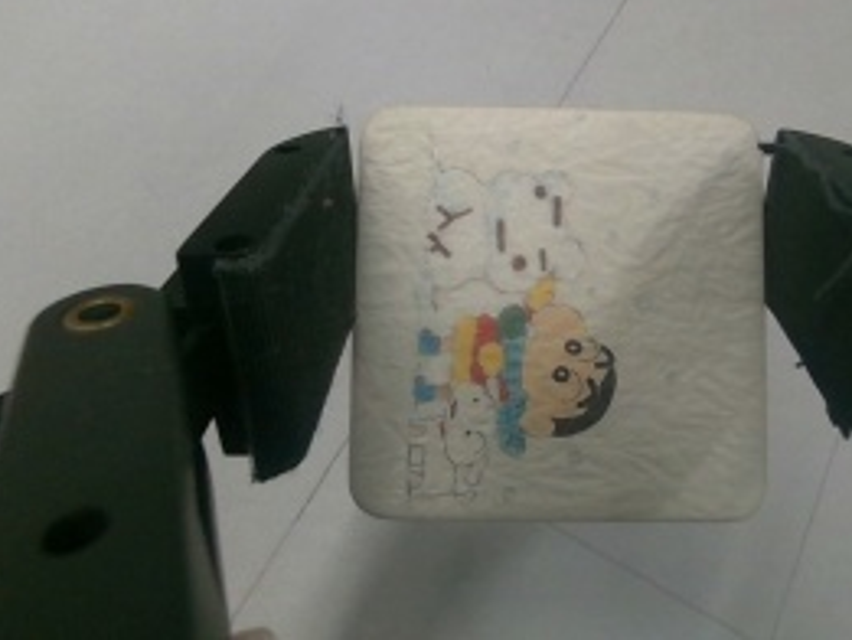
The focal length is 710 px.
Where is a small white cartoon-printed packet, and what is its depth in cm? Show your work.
Position in the image: (563, 386)
Edges: (357, 313), (762, 313)
Size in pixels = 762 - 357 = 405 px
Actual size ~ 5.2 cm
Depth = focal length * actual size / size in pixels = 710 * 5.2 / 405 = 9.1 cm
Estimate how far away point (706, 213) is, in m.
0.09
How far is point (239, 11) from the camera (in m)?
0.19
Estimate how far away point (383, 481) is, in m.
0.09
